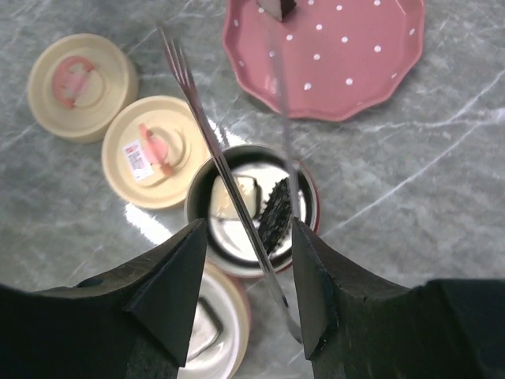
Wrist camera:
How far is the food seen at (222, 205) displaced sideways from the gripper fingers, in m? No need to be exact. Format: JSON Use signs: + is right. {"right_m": -0.03}
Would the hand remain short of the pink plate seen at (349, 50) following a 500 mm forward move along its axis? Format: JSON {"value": false}
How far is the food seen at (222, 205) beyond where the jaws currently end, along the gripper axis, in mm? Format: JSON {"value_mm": 87}
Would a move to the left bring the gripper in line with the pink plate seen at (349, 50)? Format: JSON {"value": false}
